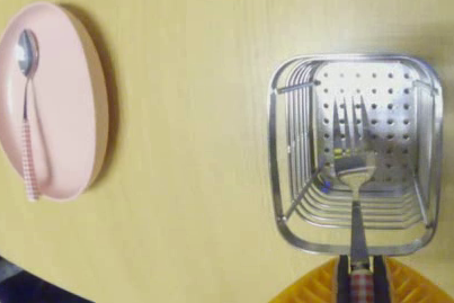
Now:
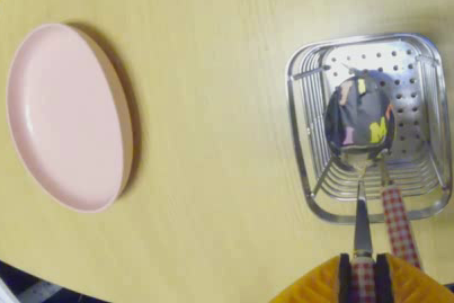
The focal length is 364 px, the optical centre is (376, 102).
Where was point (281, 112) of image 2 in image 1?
[262, 122]
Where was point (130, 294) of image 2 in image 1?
[91, 287]
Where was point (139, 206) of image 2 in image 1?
[108, 200]
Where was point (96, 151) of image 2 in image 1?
[72, 140]
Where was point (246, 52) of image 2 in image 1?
[235, 56]
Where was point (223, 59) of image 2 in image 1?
[211, 60]
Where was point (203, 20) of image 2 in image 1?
[196, 18]
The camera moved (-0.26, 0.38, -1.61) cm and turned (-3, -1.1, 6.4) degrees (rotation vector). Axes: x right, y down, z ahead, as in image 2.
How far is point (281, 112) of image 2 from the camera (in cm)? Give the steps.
Match in image 1: (262, 122)
Lens distortion: small
Without the rotation = (262, 122) rotated by (3, 1.1, -6.4) degrees = (272, 115)
Disparity in x = 272 - 281 = -9 px, too small to triangulate
Depth by eye ≈ 27.7 cm
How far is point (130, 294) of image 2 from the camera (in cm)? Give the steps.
Match in image 1: (91, 287)
Lens distortion: too large to triangulate
Depth by eye ≈ 31.9 cm
